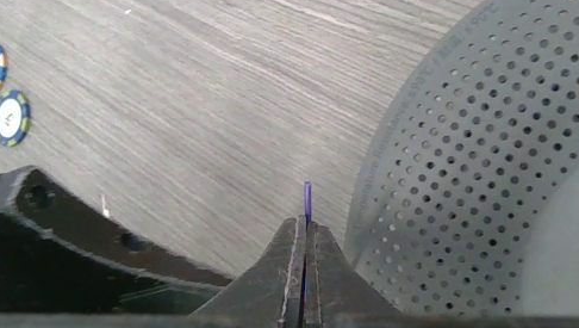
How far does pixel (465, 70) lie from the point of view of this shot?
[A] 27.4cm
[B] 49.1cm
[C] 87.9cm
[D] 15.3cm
D
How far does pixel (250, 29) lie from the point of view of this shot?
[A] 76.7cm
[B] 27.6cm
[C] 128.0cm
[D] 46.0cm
B
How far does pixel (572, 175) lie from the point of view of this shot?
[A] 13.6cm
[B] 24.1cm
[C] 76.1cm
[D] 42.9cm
A
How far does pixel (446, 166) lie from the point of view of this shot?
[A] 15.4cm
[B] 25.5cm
A
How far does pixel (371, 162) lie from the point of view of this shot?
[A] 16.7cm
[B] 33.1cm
A
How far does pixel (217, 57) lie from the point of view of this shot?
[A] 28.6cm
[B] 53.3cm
A
